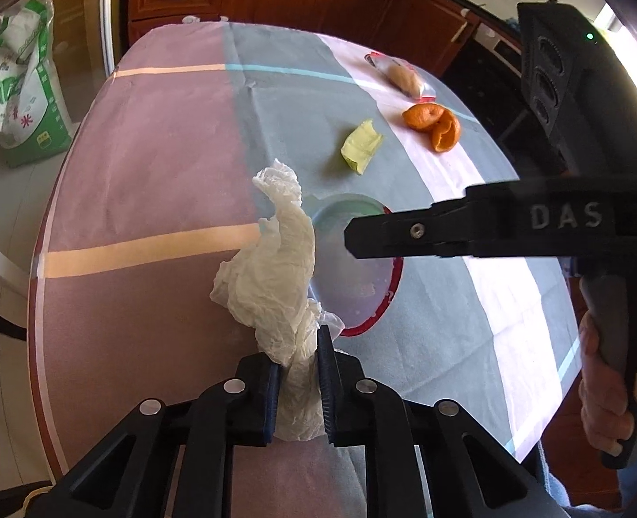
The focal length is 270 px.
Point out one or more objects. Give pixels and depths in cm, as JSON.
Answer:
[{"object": "checked tablecloth", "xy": [150, 157], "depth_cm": 14.6}, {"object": "tissue", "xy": [276, 276], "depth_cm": 9.6}]

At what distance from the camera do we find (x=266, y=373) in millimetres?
83

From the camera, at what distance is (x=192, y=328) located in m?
0.116

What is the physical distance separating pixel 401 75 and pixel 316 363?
383 millimetres

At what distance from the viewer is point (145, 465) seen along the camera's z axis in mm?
39

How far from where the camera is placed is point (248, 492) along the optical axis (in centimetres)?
8.9

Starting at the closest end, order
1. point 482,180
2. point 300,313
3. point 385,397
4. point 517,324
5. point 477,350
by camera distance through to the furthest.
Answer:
point 385,397 → point 300,313 → point 477,350 → point 517,324 → point 482,180

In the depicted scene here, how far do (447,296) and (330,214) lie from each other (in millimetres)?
112

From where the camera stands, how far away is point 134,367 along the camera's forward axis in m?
0.097

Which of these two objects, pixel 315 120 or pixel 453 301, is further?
pixel 315 120

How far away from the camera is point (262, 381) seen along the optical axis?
7.9cm

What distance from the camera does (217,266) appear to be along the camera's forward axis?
0.134m

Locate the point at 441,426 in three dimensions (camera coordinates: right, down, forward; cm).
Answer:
(3.4, 4.4, 5.8)

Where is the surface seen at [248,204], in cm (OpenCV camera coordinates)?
(-4.2, -3.2, 15.6)

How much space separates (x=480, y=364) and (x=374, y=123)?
0.776ft

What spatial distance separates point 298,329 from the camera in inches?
3.77

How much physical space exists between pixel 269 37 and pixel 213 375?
15.94 inches

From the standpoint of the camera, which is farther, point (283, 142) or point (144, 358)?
point (283, 142)
